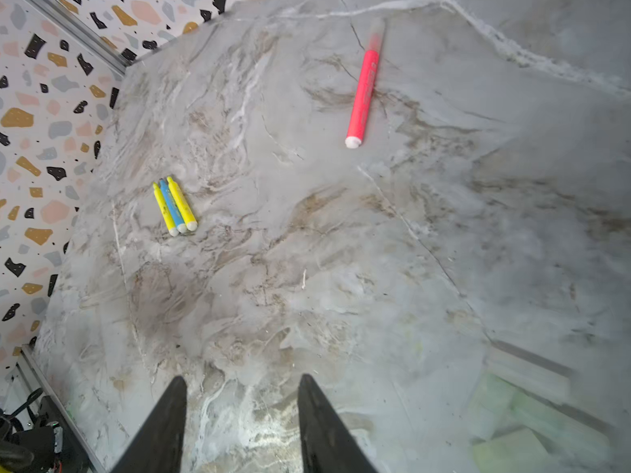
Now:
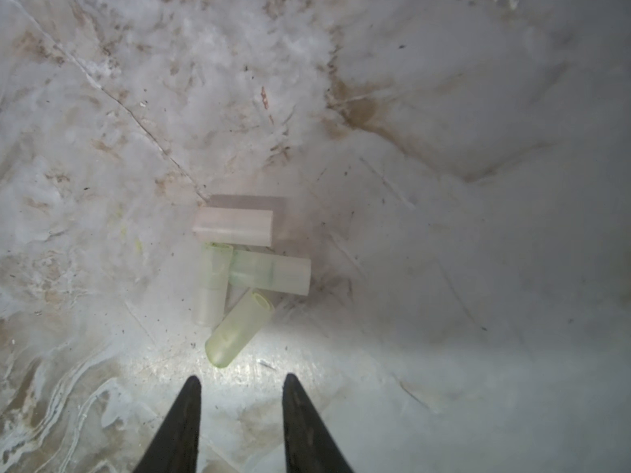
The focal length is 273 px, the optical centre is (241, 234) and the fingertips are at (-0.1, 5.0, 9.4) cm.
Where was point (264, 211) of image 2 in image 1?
[560, 375]
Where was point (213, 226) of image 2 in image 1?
[504, 365]
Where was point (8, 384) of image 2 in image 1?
[278, 390]
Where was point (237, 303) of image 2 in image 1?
[509, 432]
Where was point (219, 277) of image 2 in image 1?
[500, 406]
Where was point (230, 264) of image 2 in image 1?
[511, 400]
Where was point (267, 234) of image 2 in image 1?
[562, 395]
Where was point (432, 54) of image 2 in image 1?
out of view
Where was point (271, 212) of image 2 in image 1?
[567, 379]
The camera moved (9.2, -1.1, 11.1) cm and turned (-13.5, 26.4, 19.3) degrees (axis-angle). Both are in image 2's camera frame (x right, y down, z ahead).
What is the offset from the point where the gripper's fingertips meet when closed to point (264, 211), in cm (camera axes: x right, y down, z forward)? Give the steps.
Match in image 1: (560, 375)
Lens distortion: small
Without the rotation = (560, 375) rotated by (13.5, -26.4, -19.3) degrees = (361, 215)
Parallax in x = 361 − 264 = 97 px
Pixels from centre = 361 − 241 = 120 px
Depth = (focal length × move right − pixels from centre × move ahead) / parallax = (273 × 9.2 − 120 × 11.1) / 97 = (2511.6 − 1332) / 97 = 1179.6 / 97 = 12.2 cm
Right of the camera = (x − centre x) × depth / focal length = (264 − 241) × 12.2 / 273 = 1.0 cm
Down from the camera = (y − centre y) × depth / focal length = (211 − 234) × 12.2 / 273 = -1.0 cm
Offset = (right, down, depth) − fingertips = (1.0, -1.0, 12.2) − (-0.1, 5.0, 9.4) = (1.1, -6.0, 2.8) cm
Would closing now pinch that exact spot? no
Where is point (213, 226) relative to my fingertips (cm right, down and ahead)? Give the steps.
Match in image 1: (504, 365)
Lens distortion: small
Without the rotation = (504, 365) rotated by (13.5, -26.4, -19.3) degrees = (333, 222)
Parallax in x = 333 − 213 = 120 px
Pixels from centre = 333 − 241 = 92 px
Depth = (focal length × move right − pixels from centre × move ahead) / parallax = (273 × 9.2 − 92 × 11.1) / 120 = (2511.6 − 1021.2) / 120 = 1490.4 / 120 = 12.4 cm
Right of the camera = (x − centre x) × depth / focal length = (213 − 241) × 12.4 / 273 = -1.3 cm
Down from the camera = (y − centre y) × depth / focal length = (226 − 234) × 12.4 / 273 = -0.4 cm
Offset = (right, down, depth) − fingertips = (-1.3, -0.4, 12.4) − (-0.1, 5.0, 9.4) = (-1.2, -5.4, 3.0) cm
Would closing now pinch that exact spot? no
